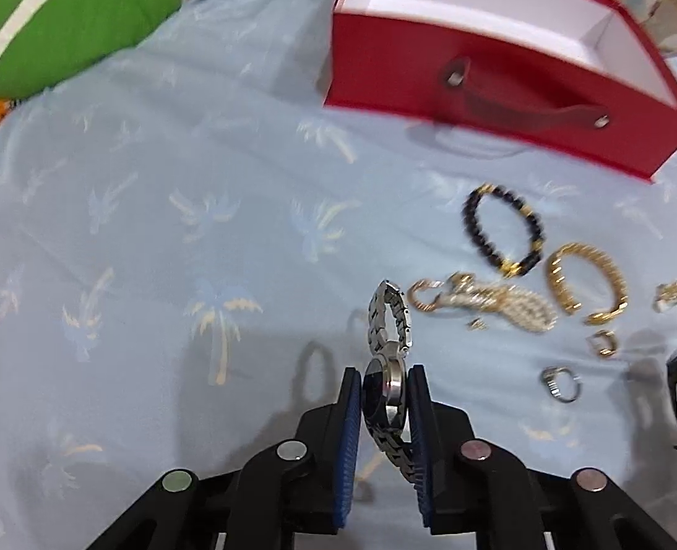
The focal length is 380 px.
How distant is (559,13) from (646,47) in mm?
133

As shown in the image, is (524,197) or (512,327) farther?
(524,197)

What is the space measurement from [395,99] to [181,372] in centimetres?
24.9

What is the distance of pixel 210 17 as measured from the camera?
391mm

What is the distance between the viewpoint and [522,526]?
0.156ft

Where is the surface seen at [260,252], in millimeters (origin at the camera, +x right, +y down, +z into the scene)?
(-44, -13, 215)

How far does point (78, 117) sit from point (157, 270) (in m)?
0.248

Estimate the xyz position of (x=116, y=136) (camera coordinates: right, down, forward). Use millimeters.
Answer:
(-197, -119, 277)

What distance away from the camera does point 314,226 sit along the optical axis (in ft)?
0.741

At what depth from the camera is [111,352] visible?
0.588ft

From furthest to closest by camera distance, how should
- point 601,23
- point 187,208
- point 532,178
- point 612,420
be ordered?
point 601,23
point 532,178
point 187,208
point 612,420

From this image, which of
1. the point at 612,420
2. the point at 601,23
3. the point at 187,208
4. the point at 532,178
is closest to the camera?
the point at 612,420

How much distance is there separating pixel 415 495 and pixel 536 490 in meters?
0.101

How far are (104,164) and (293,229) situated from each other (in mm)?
179

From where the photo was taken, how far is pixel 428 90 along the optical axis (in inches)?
10.52

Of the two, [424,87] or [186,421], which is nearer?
[186,421]

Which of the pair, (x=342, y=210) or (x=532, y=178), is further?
(x=532, y=178)

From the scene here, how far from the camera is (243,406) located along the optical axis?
0.552ft

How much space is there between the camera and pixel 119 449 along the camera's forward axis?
15.2 centimetres

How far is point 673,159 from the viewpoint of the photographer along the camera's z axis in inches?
12.13

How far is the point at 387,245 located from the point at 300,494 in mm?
168

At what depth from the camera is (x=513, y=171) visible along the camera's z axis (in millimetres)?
263

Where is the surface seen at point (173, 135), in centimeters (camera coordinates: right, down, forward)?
(-13.5, -11.1, 27.3)
